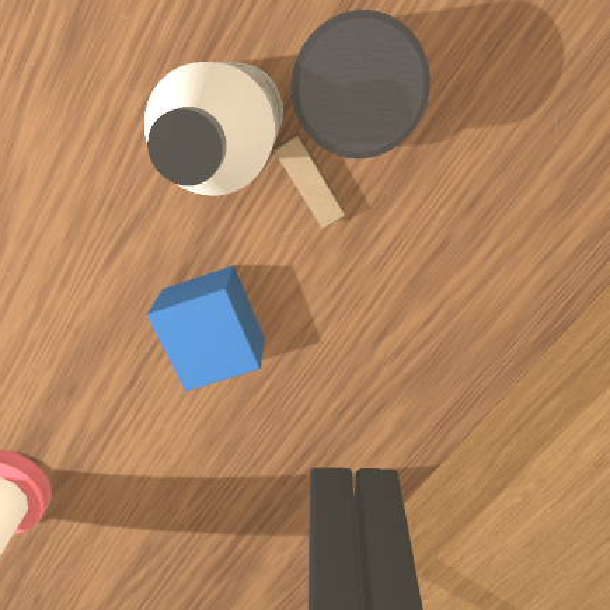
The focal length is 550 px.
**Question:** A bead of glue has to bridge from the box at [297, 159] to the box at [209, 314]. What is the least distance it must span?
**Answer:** 8cm

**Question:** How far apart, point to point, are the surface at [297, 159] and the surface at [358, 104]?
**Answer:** 10cm

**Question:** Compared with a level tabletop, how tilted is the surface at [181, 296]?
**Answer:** 89°

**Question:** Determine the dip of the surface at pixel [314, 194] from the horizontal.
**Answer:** 0°

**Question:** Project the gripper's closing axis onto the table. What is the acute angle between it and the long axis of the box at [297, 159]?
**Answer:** 58°

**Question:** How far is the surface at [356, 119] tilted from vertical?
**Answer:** 90°

